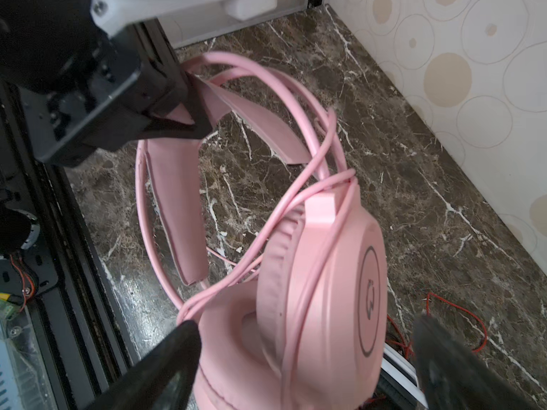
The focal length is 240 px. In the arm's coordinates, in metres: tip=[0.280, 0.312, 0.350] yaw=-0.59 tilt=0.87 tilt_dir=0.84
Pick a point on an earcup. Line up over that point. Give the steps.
Earcup: at (336, 296)
Spot straight below the gripper: (302, 328)
Error right in the image ≈ 0.013 m
Error up in the image ≈ 0.011 m
Image right, in the arm's axes = (cos(yaw), sin(yaw)) = (cos(-0.59), sin(-0.59)) = (0.831, -0.556)
Image up, in the arm's axes = (-sin(yaw), cos(yaw)) = (0.556, 0.831)
Move = error right × image right + error up × image up = 0.013 × (0.831, -0.556) + 0.011 × (0.556, 0.831) = (0.017, 0.002) m
Target = tip + move = (0.280, 0.312) + (0.017, 0.002) = (0.297, 0.314) m
Length of the move = √(0.017² + 0.002²) = 0.017 m
Lined up before moving (within 0.02 m)? 0.017 < 0.02, so yes
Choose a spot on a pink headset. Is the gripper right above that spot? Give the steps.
Pink headset: at (321, 248)
Spot straight below the gripper: (302, 328)
Error right in the image ≈ 0.007 m
Error up in the image ≈ 0.030 m
Image right, in the arm's axes = (cos(yaw), sin(yaw)) = (cos(-0.59), sin(-0.59)) = (0.831, -0.556)
Image up, in the arm's axes = (-sin(yaw), cos(yaw)) = (0.556, 0.831)
Move = error right × image right + error up × image up = 0.007 × (0.831, -0.556) + 0.030 × (0.556, 0.831) = (0.022, 0.021) m
Target = tip + move = (0.280, 0.312) + (0.022, 0.021) = (0.302, 0.333) m
Length of the move = √(0.022² + 0.021²) = 0.030 m
Lined up (within 0.02 m)? 0.030 ≥ 0.02, so no
